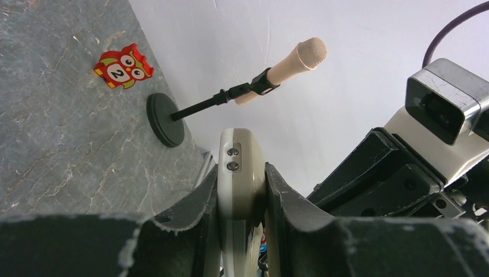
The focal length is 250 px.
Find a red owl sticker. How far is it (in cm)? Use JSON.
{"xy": [123, 67], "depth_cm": 35.2}
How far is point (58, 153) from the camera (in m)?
0.257
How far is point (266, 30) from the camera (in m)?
0.599
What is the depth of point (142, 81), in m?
0.475
